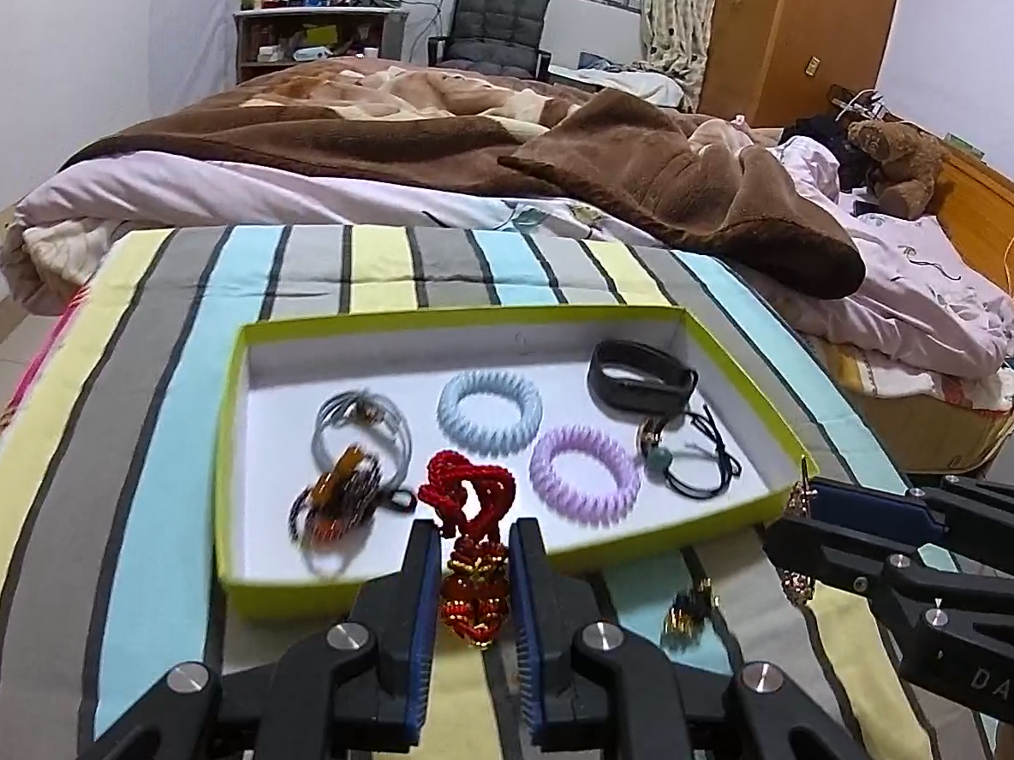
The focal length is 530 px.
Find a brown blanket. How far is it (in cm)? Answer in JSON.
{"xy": [662, 194], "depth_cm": 64.7}
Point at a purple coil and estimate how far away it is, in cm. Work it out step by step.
Location: (576, 437)
Edges: (532, 453), (636, 495)
Apparent size = √((636 - 532)² + (495 - 453)²) = 112 px
Actual size ≈ 5.3 cm
Depth = focal length · actual size / apparent size = 530 · 5.3 / 112 = 25.1 cm
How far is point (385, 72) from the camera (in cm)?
132.9
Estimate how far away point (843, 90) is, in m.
1.406
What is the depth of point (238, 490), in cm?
20.4
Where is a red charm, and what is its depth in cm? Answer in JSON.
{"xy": [472, 603], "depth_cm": 11.8}
